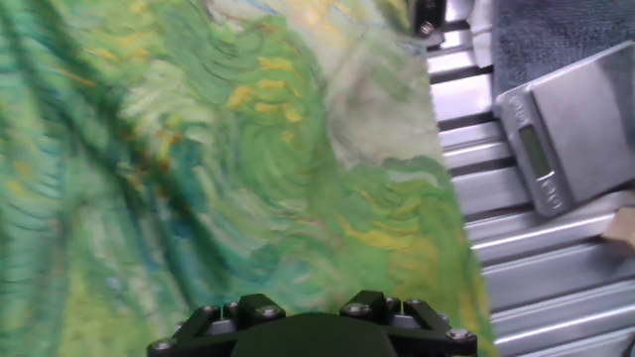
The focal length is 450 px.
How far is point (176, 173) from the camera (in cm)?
34.3
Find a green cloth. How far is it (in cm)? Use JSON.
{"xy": [223, 173], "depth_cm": 34.8}
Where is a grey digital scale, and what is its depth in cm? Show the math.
Position in the image: (566, 114)
Edge pixels: (561, 69), (610, 188)
Apparent span = √((610 - 561)² + (188 - 69)²) = 129 px
Physical span ≈ 10.0 cm
Distance from the camera = focal length · physical span / apparent span = 450 · 10.0 / 129 = 34.9 cm
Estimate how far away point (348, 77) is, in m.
0.354
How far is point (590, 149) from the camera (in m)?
0.352
